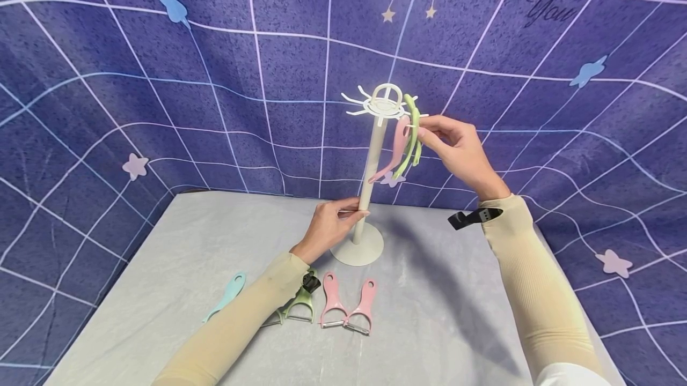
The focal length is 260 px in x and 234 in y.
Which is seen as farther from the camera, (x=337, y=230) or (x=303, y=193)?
(x=303, y=193)

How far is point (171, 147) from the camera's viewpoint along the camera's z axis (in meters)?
0.59

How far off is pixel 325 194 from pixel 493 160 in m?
0.40

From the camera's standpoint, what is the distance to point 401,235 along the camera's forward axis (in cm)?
64.8

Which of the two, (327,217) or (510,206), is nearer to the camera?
(510,206)

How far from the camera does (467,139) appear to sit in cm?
36.3

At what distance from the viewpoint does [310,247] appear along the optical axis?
1.450ft

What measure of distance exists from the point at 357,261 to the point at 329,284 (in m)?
0.09

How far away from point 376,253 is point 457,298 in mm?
202

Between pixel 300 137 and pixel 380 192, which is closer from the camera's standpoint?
pixel 300 137

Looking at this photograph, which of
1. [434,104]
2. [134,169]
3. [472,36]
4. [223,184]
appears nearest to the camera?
[472,36]

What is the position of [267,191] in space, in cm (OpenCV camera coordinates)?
(-22.4, -0.5, 69.0)

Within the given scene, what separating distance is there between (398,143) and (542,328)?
32.9cm

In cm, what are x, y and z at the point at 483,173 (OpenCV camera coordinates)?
(18.7, -3.1, 35.8)

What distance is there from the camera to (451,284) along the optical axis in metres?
0.58

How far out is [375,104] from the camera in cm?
32.7

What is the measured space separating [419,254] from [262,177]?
442 mm

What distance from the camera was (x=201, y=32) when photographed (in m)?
0.36

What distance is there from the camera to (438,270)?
0.60 meters

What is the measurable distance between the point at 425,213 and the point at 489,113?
0.35 meters

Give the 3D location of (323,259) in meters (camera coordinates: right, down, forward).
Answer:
(-0.062, 0.172, 0.591)

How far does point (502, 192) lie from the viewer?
0.36 m

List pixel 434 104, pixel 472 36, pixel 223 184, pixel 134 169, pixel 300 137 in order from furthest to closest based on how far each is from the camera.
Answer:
pixel 223 184
pixel 134 169
pixel 300 137
pixel 434 104
pixel 472 36
